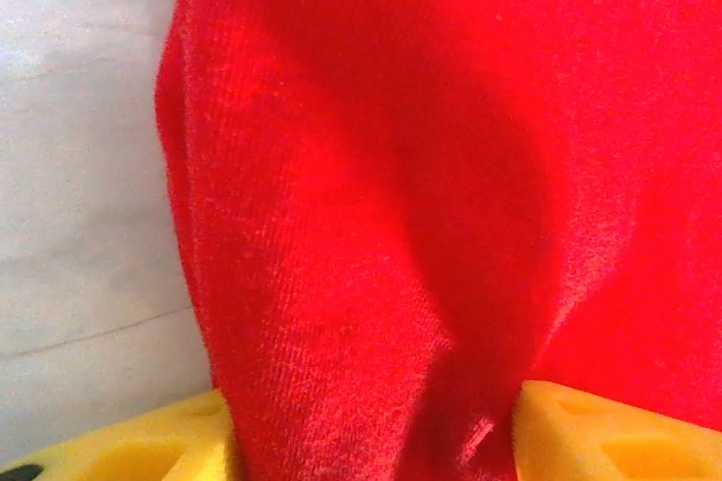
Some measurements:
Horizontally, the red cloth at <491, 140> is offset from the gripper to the right.
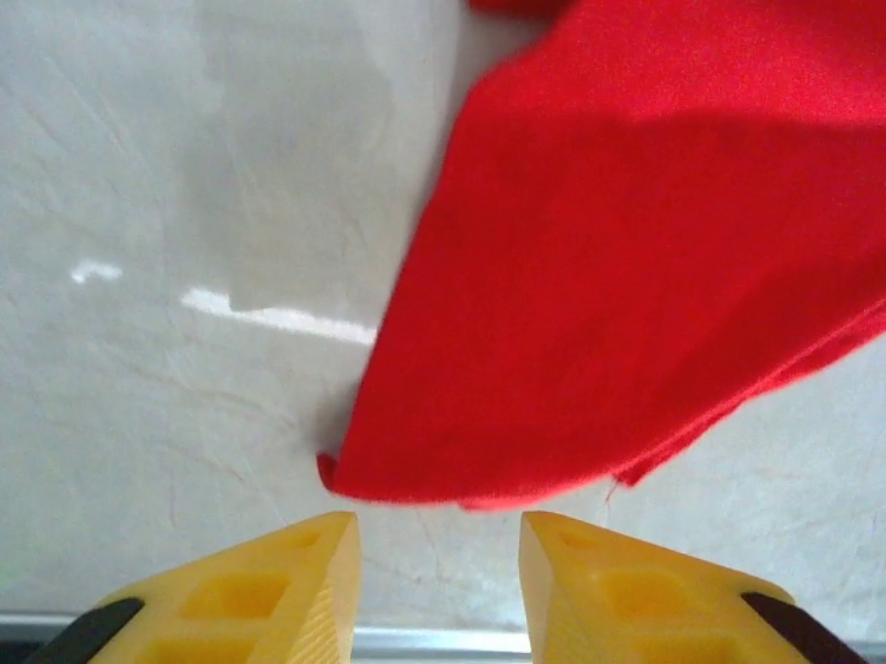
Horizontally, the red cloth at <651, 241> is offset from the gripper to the right.
